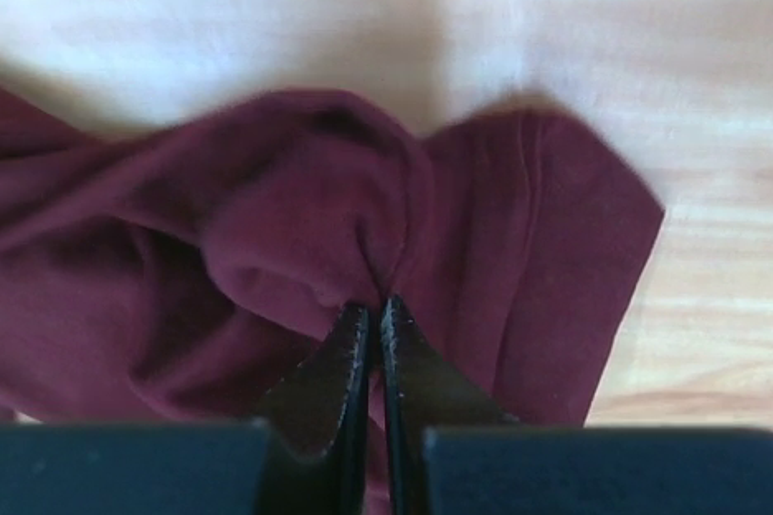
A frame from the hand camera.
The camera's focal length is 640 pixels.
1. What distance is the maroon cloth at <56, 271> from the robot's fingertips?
146 mm
